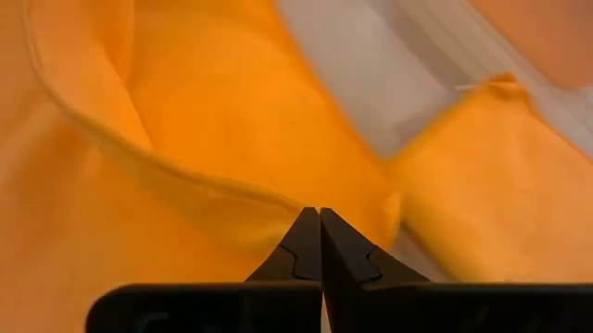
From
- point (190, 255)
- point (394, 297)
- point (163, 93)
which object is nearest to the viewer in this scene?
point (394, 297)

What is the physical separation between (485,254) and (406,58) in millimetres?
163

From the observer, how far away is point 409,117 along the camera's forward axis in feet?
0.74

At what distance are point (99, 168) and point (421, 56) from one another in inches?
10.00

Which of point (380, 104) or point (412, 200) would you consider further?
point (380, 104)

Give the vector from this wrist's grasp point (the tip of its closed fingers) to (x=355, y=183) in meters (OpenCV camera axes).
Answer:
(0.028, -0.009, 0.082)

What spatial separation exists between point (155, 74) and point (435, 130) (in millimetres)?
198

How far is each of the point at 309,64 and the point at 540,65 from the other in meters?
0.21

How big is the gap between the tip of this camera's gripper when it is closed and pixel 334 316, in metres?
0.04

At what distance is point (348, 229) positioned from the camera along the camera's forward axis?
86mm

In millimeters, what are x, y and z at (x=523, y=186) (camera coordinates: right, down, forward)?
(152, 12, 198)

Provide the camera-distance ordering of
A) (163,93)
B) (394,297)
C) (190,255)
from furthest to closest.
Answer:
1. (163,93)
2. (190,255)
3. (394,297)

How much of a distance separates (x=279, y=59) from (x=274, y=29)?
0.03 metres

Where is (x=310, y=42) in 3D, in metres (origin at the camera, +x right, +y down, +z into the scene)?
(0.013, -0.103, 0.245)

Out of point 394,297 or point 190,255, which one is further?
point 190,255

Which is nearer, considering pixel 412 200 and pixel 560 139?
pixel 412 200

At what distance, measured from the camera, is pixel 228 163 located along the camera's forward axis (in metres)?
0.19

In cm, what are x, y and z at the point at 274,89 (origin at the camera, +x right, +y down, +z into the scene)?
(-1.4, -5.7, 21.6)

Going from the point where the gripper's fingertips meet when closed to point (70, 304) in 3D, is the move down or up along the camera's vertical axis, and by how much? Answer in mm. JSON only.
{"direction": "down", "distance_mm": 50}

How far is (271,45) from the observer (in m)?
0.23

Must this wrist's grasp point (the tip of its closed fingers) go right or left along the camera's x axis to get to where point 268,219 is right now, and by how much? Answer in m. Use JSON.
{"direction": "left", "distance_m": 0.025}

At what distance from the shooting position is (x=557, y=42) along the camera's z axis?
0.28 metres

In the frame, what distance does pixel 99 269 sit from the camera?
15.7 centimetres

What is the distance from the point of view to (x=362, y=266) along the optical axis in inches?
2.56

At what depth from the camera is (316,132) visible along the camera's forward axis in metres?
0.20

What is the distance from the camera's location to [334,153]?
7.88 inches

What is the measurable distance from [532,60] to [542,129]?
0.09 m
